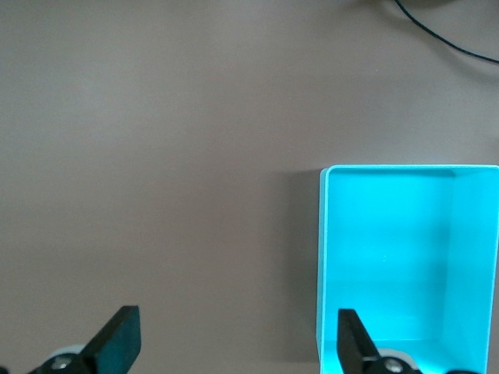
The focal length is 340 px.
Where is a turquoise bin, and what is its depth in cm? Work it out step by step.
Position in the image: (409, 233)
Opposite edges: (407, 353), (412, 166)
Size in pixels = sqrt((412 - 407)**2 + (353 - 166)**2) = 187 px
Physical size ~ 31.3 cm
Depth = focal length * physical size / size in pixels = 340 * 31.3 / 187 = 56.9 cm
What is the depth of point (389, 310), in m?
0.572
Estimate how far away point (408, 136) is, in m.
0.538
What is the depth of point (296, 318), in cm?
57.5
